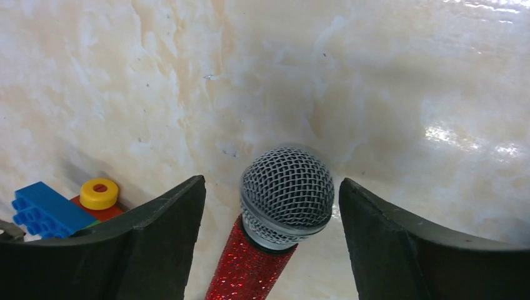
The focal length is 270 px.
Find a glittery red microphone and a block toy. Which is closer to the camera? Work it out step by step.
Glittery red microphone: pixel (287, 192), depth ≈ 12.9 cm
Block toy: pixel (52, 217), depth ≈ 20.4 cm
Depths: 12.9 < 20.4
Answer: glittery red microphone
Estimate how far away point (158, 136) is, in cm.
20.2
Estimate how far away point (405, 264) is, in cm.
7.4
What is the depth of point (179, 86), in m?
0.18
